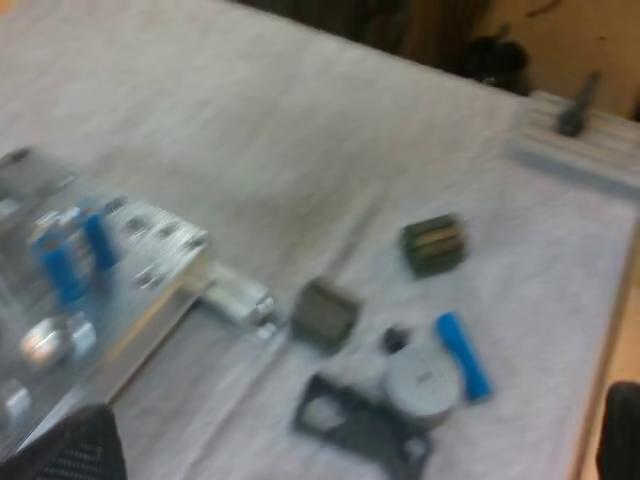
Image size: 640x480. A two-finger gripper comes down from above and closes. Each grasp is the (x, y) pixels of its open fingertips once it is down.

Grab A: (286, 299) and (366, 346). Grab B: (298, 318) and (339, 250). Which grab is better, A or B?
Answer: A

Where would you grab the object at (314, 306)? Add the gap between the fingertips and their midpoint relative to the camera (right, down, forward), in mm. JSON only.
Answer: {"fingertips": [[285, 303], [363, 347]], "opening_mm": 64, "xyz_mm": [-6, 51, 424]}

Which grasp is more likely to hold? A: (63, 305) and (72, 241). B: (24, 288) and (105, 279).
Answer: B

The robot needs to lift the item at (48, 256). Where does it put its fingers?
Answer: [[20, 282], [110, 275]]

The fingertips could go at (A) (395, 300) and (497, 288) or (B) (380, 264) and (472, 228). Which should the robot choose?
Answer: B

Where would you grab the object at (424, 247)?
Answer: [[393, 260], [469, 244]]

